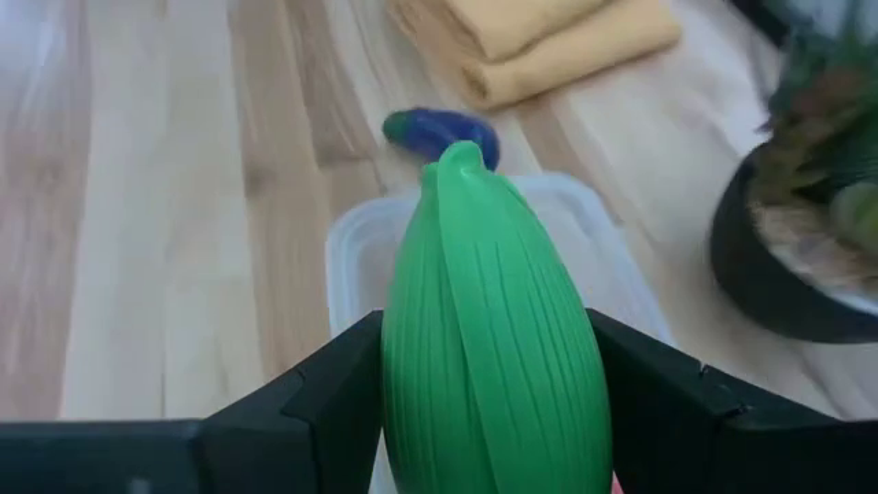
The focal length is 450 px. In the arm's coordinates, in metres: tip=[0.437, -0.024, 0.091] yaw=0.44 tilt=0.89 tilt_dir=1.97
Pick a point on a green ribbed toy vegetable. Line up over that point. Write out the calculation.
Green ribbed toy vegetable: pixel (495, 358)
Going straight down, the gripper lands at: (483, 326)
Offset right in the image ≈ -0.003 m
Offset up in the image ≈ -0.018 m
Image right, in the arm's axes = (cos(yaw), sin(yaw)) = (cos(0.44), sin(0.44)) = (0.905, 0.426)
Image up, in the arm's axes = (-sin(yaw), cos(yaw)) = (-0.426, 0.905)
Move = offset right * image right + offset up * image up = -0.003 * (0.905, 0.426) + (-0.018) * (-0.426, 0.905) = (0.005, -0.018) m
New position = tip + move = (0.437, -0.024) + (0.005, -0.018) = (0.442, -0.042) m
Length of the move = sqrt(0.005^2 + (-0.018)^2) = 0.019 m
Already lined up (within 0.02 m)? 0.019 < 0.02, so yes
